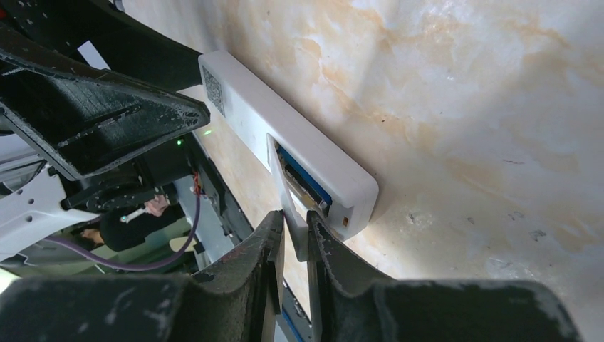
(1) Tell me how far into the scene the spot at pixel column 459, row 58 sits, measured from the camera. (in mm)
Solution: 83 mm.
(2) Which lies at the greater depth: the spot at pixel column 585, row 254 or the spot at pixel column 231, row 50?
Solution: The spot at pixel column 231, row 50.
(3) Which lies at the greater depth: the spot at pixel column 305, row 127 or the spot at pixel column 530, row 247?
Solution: The spot at pixel column 305, row 127.
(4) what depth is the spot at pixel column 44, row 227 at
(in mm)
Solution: 358 mm.
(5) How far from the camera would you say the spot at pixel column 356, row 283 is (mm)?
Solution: 67 mm.
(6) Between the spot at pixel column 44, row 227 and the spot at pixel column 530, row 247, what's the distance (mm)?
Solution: 460 mm.
